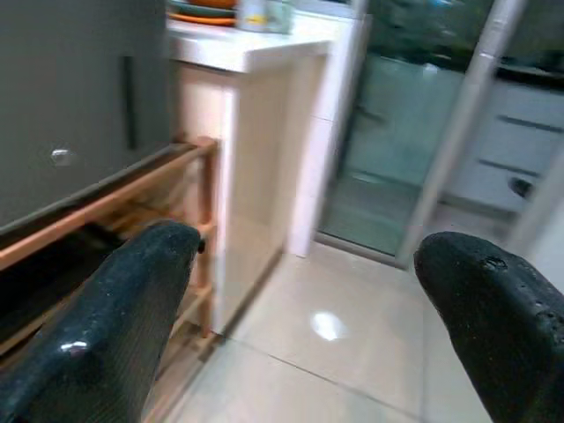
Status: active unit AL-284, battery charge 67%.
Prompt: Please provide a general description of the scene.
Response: The photo shows a slightly blurred indoor area with a pale, glossy tiled floor and a glass door in a metal frame. On the left, a large grey box-like unit rests on a wooden rack beside a counter with a white top. Two black gripper fingers extend into view from the lower edges.

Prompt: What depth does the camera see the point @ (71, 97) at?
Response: roughly 36.9 cm

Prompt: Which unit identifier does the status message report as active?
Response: AL-284

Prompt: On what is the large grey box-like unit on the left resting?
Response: On a wooden rack.

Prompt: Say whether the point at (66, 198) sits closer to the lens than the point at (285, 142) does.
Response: yep

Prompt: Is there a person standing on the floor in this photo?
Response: No, there is no person.

